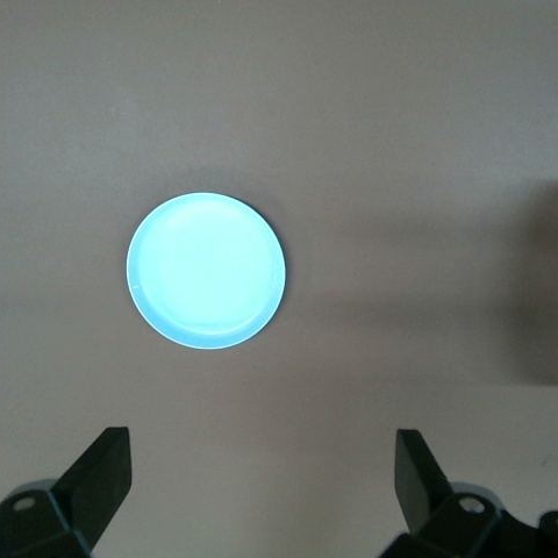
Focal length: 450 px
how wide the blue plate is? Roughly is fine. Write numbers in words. One hundred eighty-seven millimetres.
